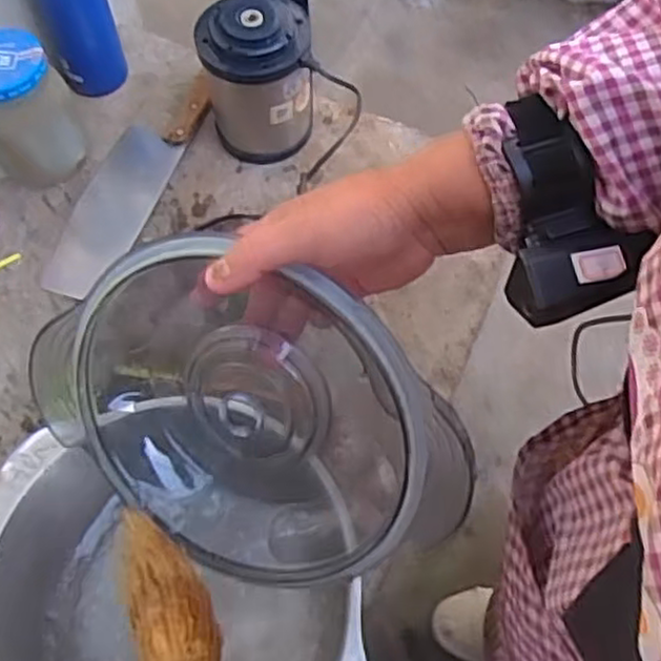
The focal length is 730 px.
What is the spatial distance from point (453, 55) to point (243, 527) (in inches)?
57.00

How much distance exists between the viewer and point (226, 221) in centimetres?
70.6

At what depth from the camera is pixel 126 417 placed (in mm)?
485

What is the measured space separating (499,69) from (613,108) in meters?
1.416

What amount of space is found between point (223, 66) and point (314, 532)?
37.9cm

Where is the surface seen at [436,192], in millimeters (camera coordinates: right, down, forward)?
(52, -69, 353)

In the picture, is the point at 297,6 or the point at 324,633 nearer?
the point at 324,633

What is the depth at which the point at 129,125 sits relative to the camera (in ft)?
2.489

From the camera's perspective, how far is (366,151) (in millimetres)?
746

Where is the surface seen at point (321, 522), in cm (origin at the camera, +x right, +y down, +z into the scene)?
(-0.6, 11.6, 49.0)

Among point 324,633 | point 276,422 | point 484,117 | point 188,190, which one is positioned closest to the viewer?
point 484,117

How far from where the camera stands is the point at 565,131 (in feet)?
1.104

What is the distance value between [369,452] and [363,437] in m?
0.014

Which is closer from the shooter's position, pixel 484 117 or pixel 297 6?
pixel 484 117

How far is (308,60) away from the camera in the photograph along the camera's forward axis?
620 millimetres

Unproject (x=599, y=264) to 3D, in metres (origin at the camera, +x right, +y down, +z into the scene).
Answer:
(0.126, -0.032, 0.339)

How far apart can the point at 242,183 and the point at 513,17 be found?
4.118 feet

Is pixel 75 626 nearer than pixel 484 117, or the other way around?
pixel 484 117

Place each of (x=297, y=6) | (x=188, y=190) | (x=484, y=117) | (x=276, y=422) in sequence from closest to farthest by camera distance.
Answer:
1. (x=484, y=117)
2. (x=276, y=422)
3. (x=297, y=6)
4. (x=188, y=190)

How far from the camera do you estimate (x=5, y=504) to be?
0.468 metres

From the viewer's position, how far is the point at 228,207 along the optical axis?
2.332 feet

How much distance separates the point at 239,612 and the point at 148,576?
171 millimetres

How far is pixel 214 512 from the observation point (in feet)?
1.598
